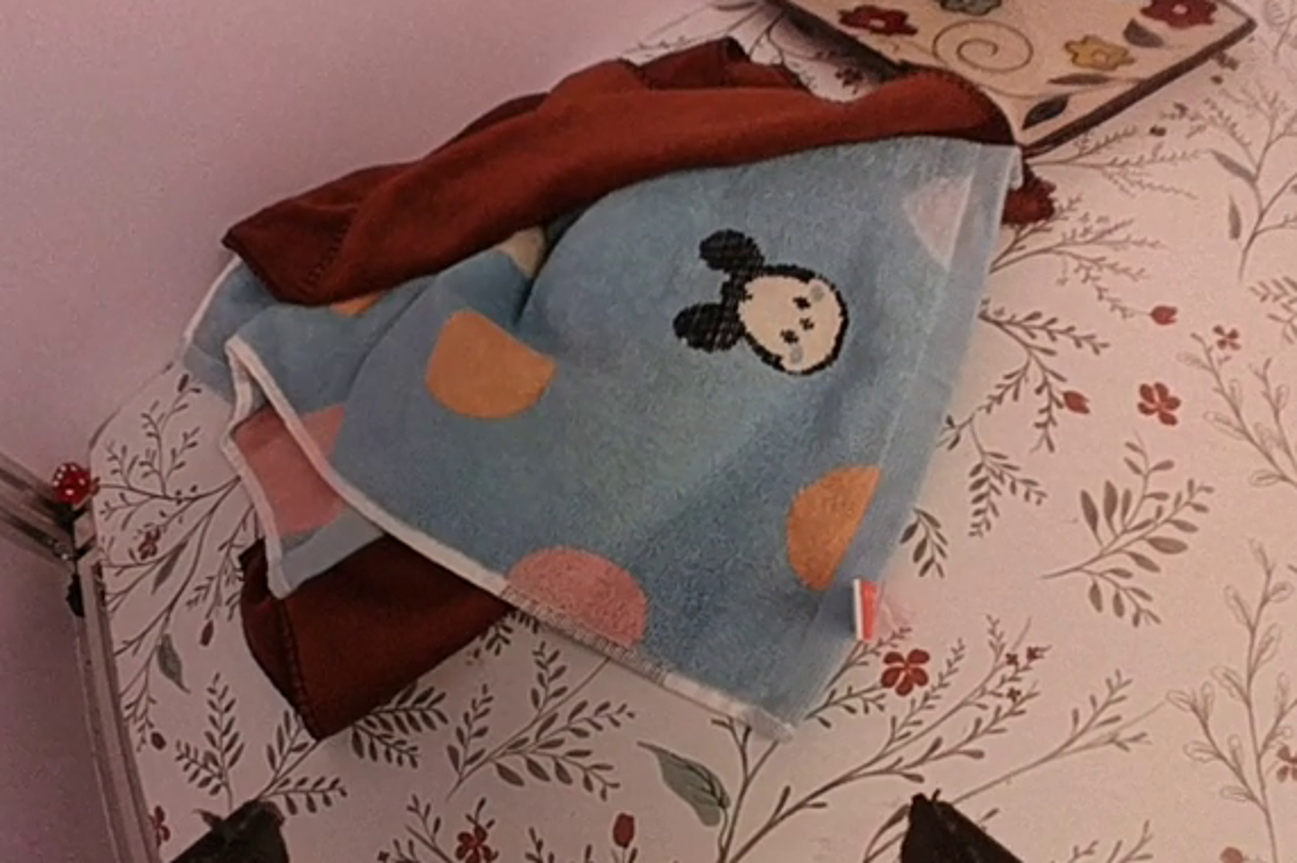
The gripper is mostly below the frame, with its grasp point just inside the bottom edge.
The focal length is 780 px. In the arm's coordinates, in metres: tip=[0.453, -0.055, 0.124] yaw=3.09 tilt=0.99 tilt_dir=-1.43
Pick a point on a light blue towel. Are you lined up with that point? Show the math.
Light blue towel: pixel (653, 421)
Where the gripper would land, going straight down: (724, 854)
Gap right in the picture ≈ -0.012 m
Gap up in the picture ≈ 0.130 m
Picture right, in the arm's axes = (cos(yaw), sin(yaw)) = (cos(3.09), sin(3.09)) = (-0.999, 0.052)
Picture up, in the arm's axes = (-sin(yaw), cos(yaw)) = (-0.052, -0.999)
Move = gap right · picture right + gap up · picture up = -0.012 · (-0.999, 0.052) + 0.130 · (-0.052, -0.999) = (0.005, -0.130) m
Goal = tip + move = (0.453, -0.055) + (0.005, -0.130) = (0.458, -0.185) m
Distance to move = √(0.005² + (-0.130)²) = 0.130 m
Lined up (within 0.02 m)? 0.130 ≥ 0.02, so no
